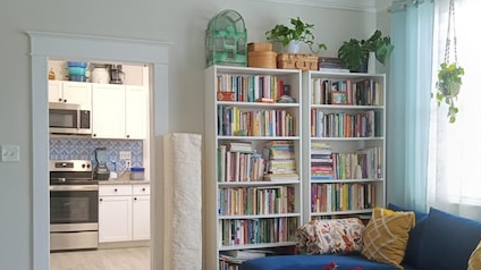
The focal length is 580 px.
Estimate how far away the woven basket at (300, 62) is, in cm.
489.1
